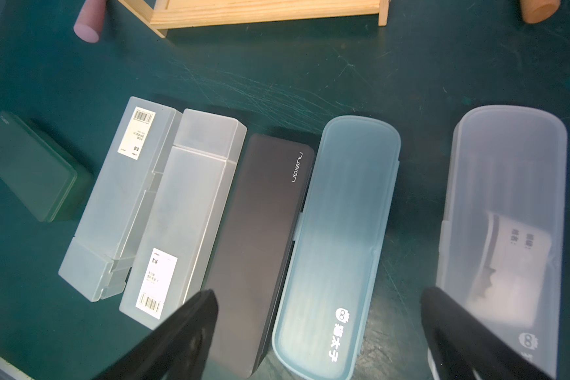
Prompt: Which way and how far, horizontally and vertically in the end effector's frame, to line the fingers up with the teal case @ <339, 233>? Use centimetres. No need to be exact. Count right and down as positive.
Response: [+2, +4]

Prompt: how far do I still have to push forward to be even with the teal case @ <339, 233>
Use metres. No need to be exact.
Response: 0.10

